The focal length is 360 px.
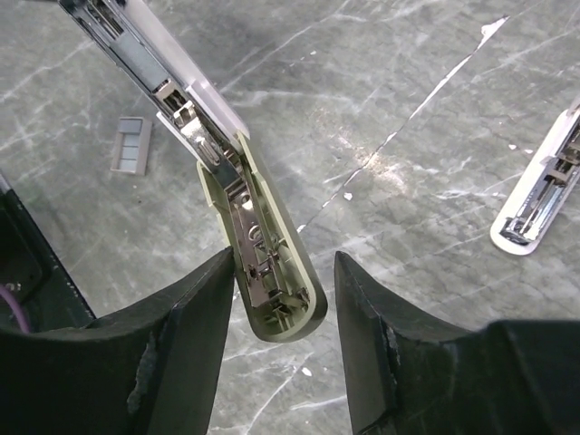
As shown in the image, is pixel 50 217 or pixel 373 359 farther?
pixel 50 217

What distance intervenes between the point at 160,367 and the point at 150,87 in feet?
0.383

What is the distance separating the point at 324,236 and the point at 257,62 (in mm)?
169

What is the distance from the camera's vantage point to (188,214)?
326 mm

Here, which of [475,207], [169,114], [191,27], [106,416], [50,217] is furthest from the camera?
[50,217]

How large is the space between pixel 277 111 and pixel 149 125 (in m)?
0.132

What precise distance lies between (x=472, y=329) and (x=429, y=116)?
15.9cm

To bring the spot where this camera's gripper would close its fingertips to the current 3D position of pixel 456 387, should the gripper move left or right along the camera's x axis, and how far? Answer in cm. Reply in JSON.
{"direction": "right", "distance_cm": 2.5}

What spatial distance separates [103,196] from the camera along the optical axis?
1.175 feet

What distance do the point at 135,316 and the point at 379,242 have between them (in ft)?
0.714

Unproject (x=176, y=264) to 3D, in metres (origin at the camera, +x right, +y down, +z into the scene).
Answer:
(-0.110, 0.044, 0.326)

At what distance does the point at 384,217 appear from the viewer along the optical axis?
0.899 feet

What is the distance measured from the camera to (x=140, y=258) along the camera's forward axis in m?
0.338

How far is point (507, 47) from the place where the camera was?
25.9 cm

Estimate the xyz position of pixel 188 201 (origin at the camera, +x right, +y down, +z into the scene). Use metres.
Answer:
(-0.099, -0.013, 0.327)

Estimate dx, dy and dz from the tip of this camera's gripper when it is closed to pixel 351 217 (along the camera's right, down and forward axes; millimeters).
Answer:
(48, -17, 132)

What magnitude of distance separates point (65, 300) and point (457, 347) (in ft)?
1.358

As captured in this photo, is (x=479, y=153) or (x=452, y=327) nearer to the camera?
(x=452, y=327)

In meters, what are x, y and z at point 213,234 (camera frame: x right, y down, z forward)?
(-0.074, 0.017, 0.317)

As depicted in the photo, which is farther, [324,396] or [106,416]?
[324,396]

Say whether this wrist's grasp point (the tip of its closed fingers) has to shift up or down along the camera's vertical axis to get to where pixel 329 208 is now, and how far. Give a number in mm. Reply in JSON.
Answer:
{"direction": "up", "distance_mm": 24}

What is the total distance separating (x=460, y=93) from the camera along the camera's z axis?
0.265m

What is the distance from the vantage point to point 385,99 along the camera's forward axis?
28.2cm

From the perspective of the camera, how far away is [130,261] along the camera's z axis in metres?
0.341

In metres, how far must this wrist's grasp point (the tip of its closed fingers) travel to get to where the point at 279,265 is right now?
0.009

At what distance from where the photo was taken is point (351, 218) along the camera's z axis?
281 mm

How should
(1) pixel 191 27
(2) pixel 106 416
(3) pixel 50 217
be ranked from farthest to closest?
1. (3) pixel 50 217
2. (1) pixel 191 27
3. (2) pixel 106 416
